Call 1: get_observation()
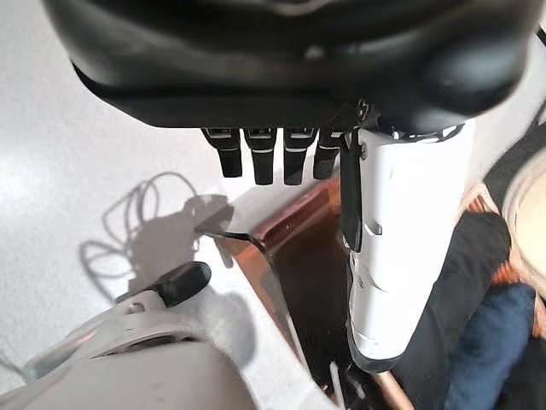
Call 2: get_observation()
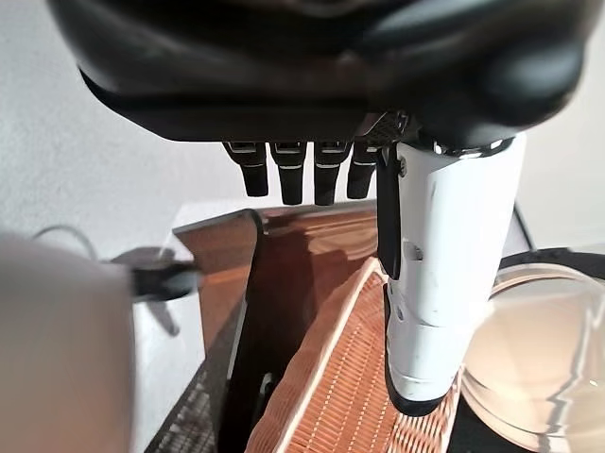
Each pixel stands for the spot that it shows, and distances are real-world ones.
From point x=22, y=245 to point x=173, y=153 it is 30.0 cm.
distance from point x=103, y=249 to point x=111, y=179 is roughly 13.3 cm
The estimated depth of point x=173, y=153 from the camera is 65.6 cm.
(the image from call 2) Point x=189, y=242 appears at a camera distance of 62.2 cm.
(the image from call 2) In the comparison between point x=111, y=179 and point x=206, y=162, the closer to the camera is point x=111, y=179.
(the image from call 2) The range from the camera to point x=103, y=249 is 53.8 cm.
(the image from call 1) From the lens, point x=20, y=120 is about 52.4 cm away.
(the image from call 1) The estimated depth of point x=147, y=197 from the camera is 56.4 cm.
